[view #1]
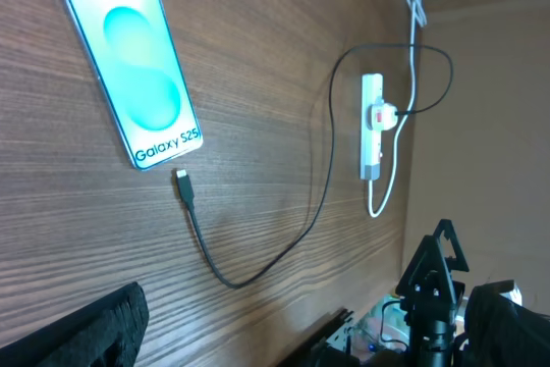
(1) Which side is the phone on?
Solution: left
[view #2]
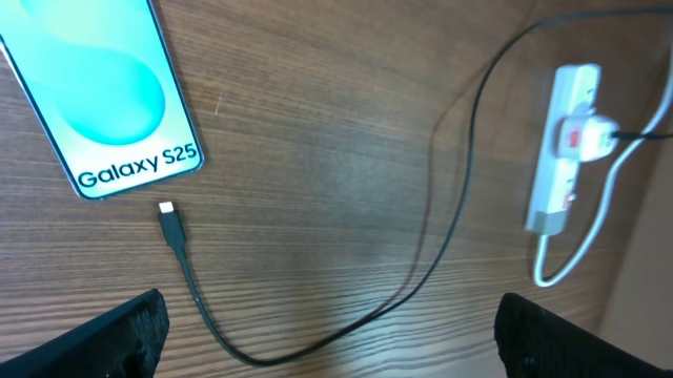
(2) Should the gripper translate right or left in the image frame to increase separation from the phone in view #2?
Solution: right
